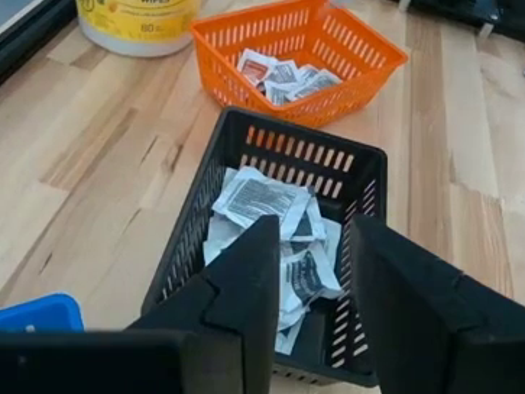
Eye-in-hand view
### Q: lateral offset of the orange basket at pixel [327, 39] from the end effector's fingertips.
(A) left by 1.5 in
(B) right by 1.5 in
B

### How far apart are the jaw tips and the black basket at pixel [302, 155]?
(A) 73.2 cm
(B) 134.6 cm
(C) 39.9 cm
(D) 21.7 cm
D

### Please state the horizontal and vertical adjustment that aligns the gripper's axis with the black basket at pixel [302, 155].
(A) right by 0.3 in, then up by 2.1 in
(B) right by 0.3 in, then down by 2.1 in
B

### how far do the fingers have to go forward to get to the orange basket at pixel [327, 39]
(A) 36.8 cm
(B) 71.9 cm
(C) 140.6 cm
A

